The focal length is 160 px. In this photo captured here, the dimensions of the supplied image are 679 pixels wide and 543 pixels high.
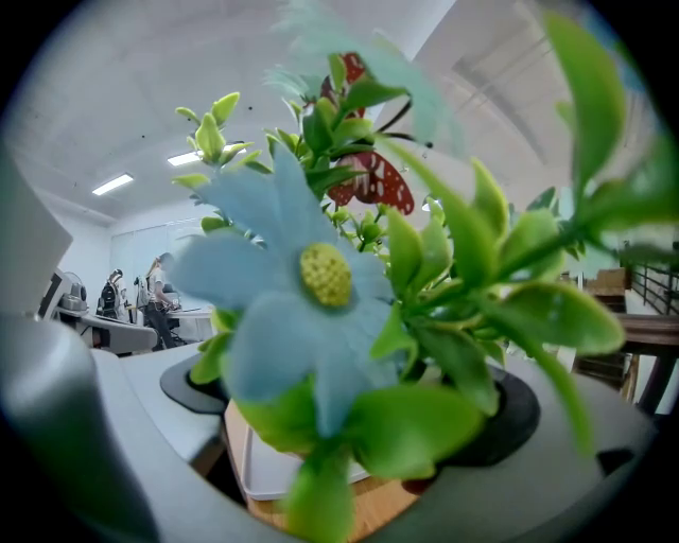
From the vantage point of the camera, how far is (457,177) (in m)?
3.35

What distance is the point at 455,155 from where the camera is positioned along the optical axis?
105.90 inches

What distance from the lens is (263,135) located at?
2194 millimetres

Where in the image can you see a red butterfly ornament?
[371,179]

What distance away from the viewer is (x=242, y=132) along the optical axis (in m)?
2.03

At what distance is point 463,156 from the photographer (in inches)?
106.31

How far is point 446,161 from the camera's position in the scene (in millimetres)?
2902

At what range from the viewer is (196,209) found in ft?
8.45
